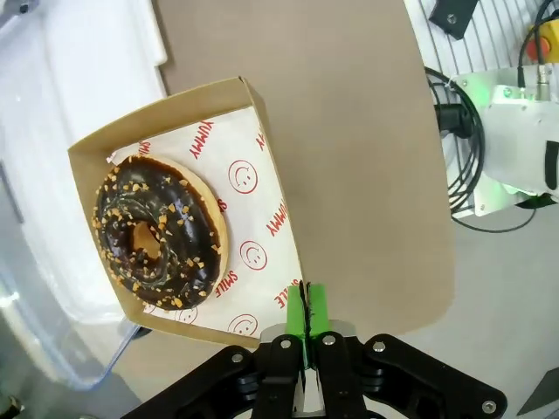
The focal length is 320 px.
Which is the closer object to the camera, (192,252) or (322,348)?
(322,348)

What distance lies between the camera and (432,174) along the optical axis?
0.32 m

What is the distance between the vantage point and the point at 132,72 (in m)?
0.29

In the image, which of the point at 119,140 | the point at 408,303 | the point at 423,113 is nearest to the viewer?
the point at 119,140

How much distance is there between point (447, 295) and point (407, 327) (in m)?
0.07

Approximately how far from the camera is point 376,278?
370mm

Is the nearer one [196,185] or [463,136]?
[196,185]

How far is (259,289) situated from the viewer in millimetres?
167

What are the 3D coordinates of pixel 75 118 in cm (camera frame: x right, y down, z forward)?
(-24.2, -11.4, 31.1)

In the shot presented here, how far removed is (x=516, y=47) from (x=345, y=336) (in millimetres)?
571

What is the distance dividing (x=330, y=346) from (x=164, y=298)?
0.341 ft

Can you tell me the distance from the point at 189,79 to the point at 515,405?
2.55 meters

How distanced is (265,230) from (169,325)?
0.10 m

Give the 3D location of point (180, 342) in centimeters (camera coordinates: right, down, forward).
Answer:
(-14.3, 18.7, 41.9)

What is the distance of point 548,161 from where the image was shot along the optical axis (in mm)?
265

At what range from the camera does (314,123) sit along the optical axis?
313mm

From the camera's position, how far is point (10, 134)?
322mm

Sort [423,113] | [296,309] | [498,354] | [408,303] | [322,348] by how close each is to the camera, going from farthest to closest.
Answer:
[498,354]
[408,303]
[423,113]
[296,309]
[322,348]

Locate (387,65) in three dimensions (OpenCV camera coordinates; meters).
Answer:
(0.112, -0.152, 0.288)

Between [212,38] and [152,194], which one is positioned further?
[212,38]

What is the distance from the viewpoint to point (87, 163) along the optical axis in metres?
0.17

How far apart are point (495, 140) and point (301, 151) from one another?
11.96 inches

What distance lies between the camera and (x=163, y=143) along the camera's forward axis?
16.4cm
